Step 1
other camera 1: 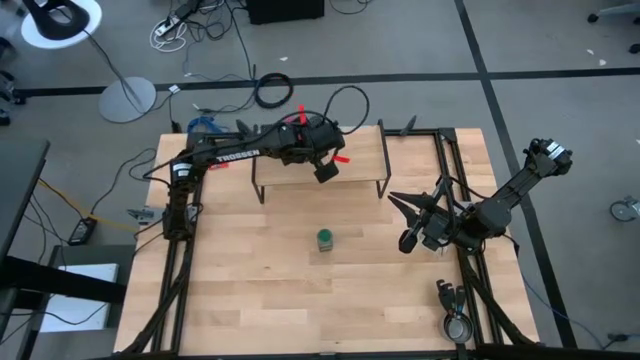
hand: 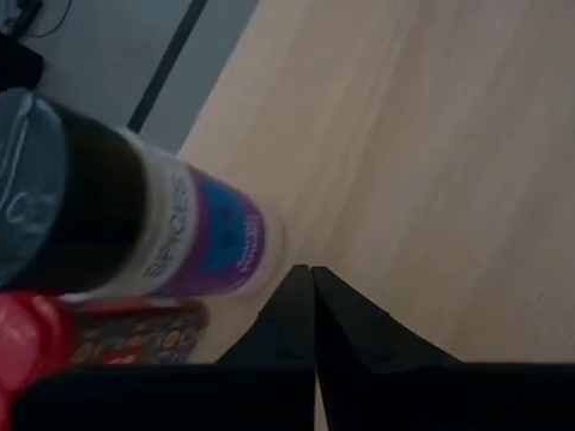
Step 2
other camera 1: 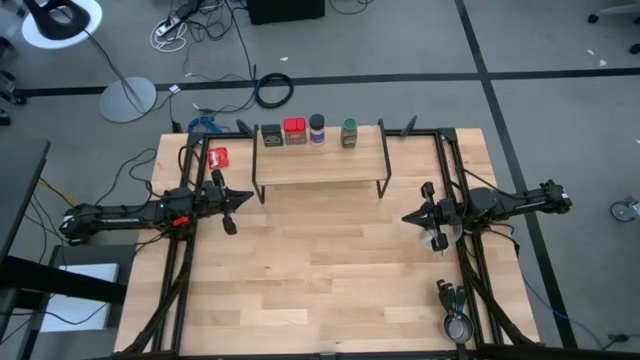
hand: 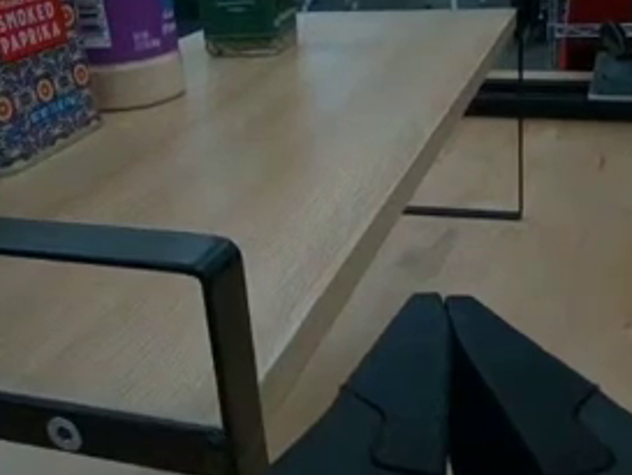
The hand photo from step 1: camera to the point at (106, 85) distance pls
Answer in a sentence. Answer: I'd estimate 157.1 cm.
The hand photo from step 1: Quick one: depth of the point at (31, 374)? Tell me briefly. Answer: 10.1 cm, roughly.
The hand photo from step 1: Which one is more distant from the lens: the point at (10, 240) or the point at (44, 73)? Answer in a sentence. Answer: The more distant is the point at (44, 73).
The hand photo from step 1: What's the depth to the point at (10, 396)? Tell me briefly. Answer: Close to 10.1 cm.
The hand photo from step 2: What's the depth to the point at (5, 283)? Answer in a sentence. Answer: The depth is 18.9 cm.
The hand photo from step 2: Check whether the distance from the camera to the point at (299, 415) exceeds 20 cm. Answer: Yes.
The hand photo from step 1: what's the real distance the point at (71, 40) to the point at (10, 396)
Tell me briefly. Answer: Roughly 202.1 cm.
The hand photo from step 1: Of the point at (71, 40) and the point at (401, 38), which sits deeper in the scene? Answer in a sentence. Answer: The point at (71, 40) is farther.
